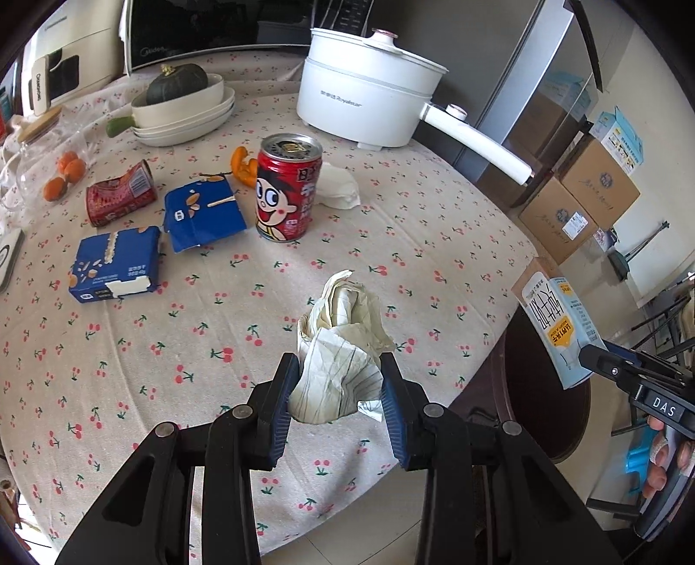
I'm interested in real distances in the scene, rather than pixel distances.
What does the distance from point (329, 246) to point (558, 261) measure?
4.528ft

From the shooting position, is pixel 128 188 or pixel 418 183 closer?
pixel 128 188

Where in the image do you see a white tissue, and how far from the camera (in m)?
(336, 186), 0.256 m

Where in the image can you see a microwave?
[208, 31]

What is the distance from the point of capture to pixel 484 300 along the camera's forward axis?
260 mm

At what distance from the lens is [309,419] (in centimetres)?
9.2

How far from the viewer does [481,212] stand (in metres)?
0.371

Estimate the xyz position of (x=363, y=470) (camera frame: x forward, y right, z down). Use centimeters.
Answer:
(16.6, 1.8, 13.2)

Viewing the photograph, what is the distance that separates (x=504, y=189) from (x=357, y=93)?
0.649 metres

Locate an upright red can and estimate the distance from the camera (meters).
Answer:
[286,191], 0.188 meters

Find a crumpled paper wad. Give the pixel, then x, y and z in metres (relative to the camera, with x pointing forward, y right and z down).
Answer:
(341, 347), at (0.103, 0.001, 0.022)

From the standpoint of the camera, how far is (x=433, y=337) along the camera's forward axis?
0.717 ft

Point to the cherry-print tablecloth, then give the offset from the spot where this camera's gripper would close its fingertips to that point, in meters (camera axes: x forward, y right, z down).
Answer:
(434, 243), offset (0.160, 0.110, -0.092)

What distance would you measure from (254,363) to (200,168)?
25.5cm

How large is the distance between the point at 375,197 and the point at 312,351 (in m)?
0.257

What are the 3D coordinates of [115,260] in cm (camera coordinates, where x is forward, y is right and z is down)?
(16.5, -18.9, -2.7)

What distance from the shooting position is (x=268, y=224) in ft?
0.718

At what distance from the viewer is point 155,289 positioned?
18.7cm

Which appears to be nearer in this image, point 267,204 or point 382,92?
point 267,204

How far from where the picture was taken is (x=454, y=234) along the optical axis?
0.313 m

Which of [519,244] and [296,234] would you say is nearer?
[296,234]

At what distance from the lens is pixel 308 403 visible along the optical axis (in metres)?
0.094

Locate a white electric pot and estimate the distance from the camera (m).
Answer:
(369,104), 0.311 m
